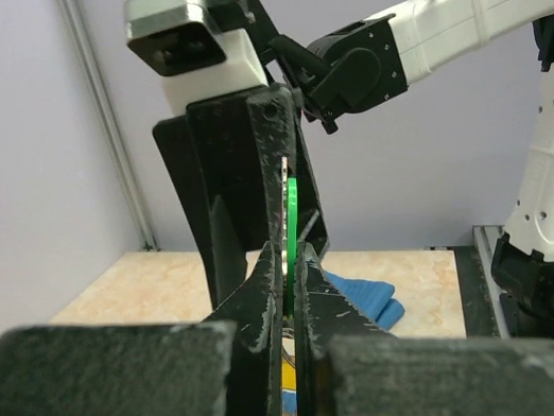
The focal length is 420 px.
Tell me how far into the scene point [340, 224] sits, measured from the camera. Tell me briefly.
Answer:
85.7 centimeters.
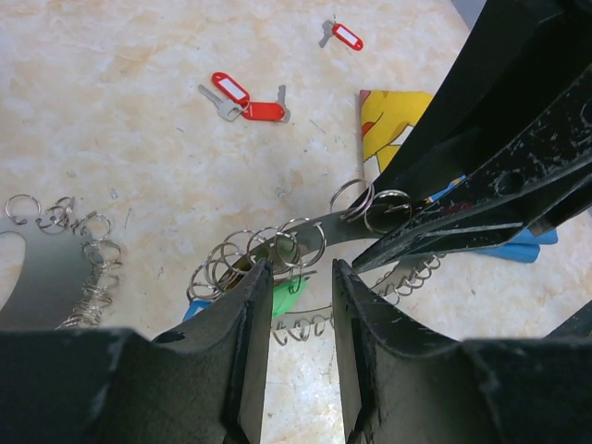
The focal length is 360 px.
Tell me how far into the scene point [428, 87] sits, measured from the camera. Tell me briefly.
Answer:
51.2 centimeters.
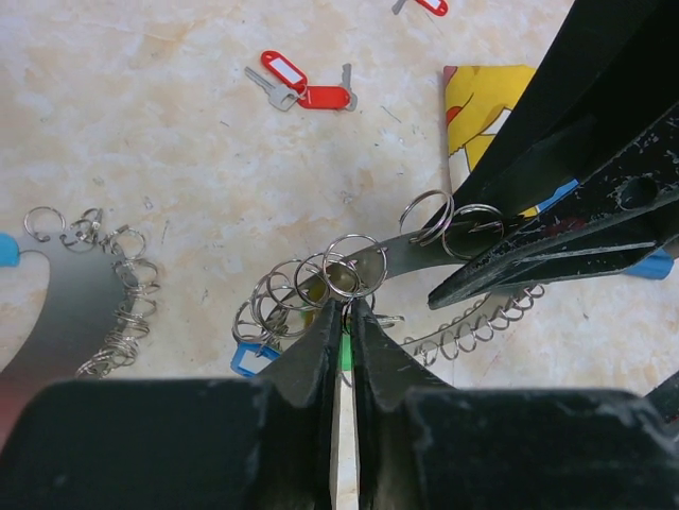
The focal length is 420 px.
Tell me how far into the scene point [178, 35] sits, measured from the camera. Tell me briefly.
Answer:
35.5 centimeters.
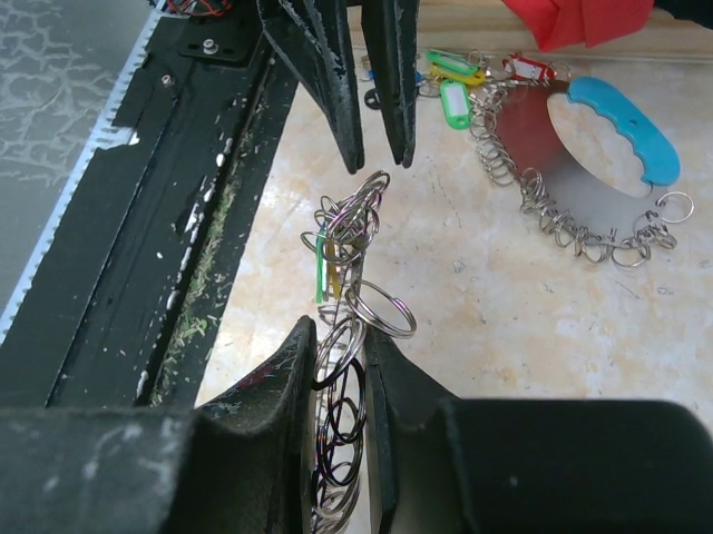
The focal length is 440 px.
Tell me how far into the scene point [206, 45] sits, measured from the camera. Tell me briefly.
Answer:
39.7 centimeters.
